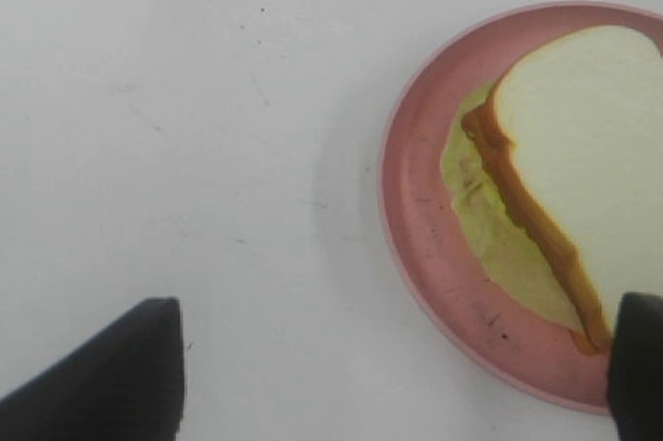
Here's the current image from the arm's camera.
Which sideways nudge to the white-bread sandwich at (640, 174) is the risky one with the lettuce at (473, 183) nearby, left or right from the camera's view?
Left.
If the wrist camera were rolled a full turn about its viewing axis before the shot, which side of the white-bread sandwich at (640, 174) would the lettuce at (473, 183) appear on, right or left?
Left.
